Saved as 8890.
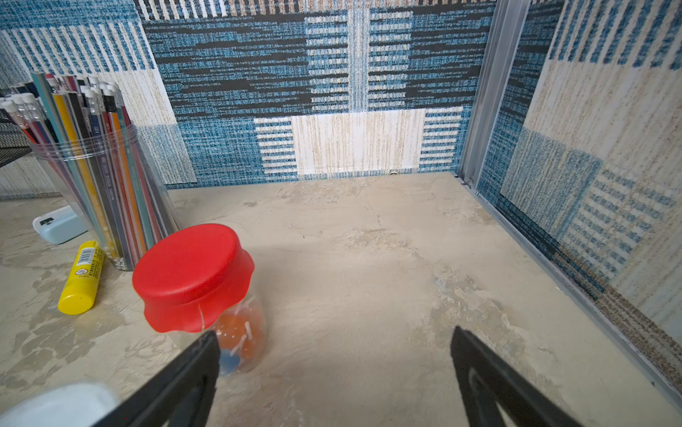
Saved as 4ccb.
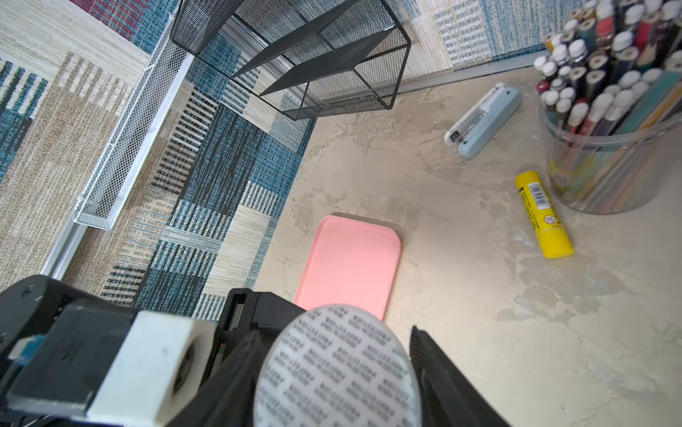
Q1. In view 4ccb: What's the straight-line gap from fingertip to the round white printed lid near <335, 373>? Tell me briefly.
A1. Around 2.7 cm, I'd say.

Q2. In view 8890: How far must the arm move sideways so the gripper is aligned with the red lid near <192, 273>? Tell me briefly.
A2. 9.3 cm to the left, roughly.

